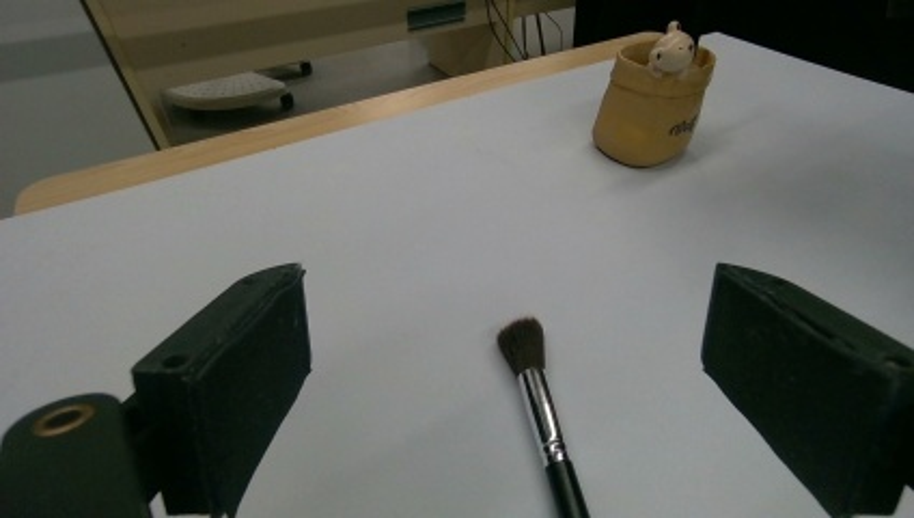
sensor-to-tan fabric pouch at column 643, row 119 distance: 14.0 inches
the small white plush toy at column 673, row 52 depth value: 12.4 inches
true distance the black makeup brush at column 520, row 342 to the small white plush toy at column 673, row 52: 9.0 inches
